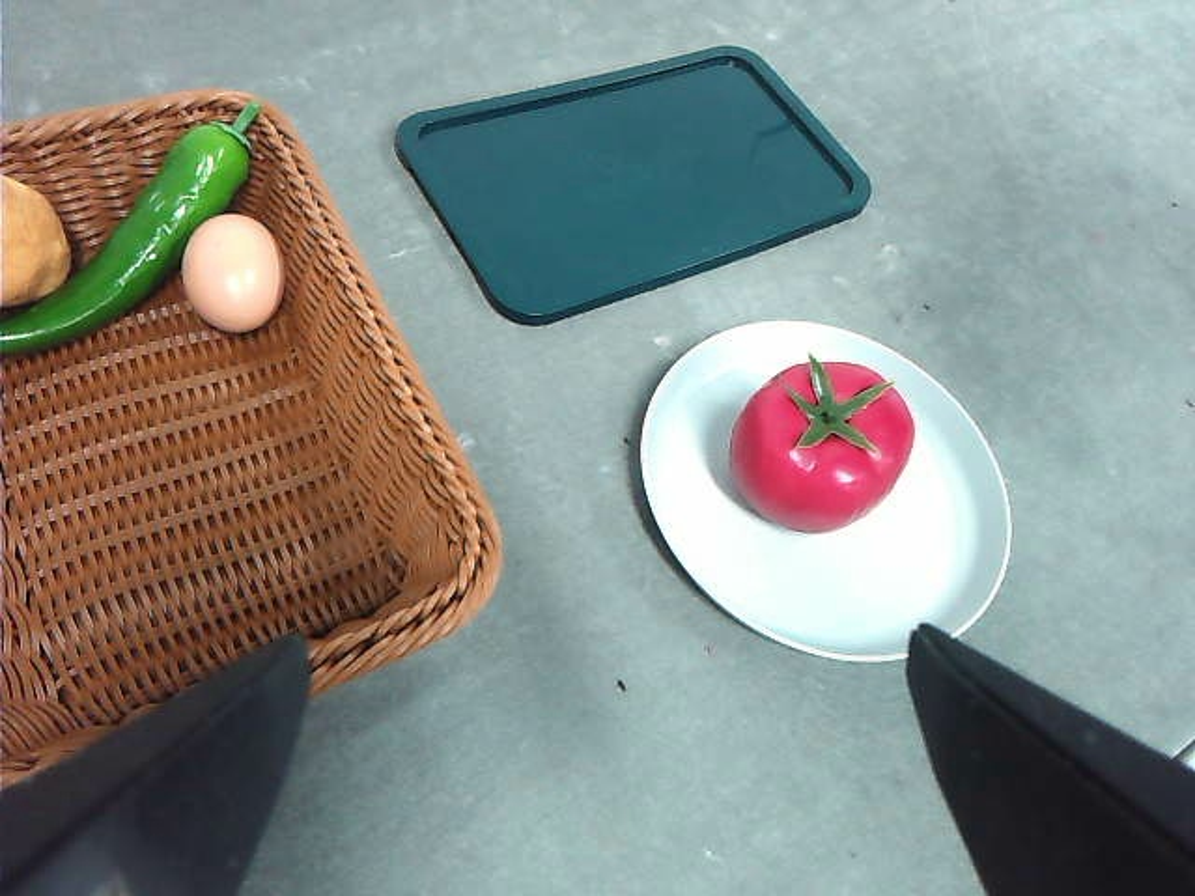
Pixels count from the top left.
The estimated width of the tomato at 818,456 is 8.1 cm.
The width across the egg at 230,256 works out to 4.2 cm.
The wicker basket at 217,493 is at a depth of 36.6 cm.
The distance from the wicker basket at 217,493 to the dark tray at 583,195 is 26.8 cm.
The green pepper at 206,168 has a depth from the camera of 38.8 cm.
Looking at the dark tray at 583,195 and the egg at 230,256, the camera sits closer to the egg.
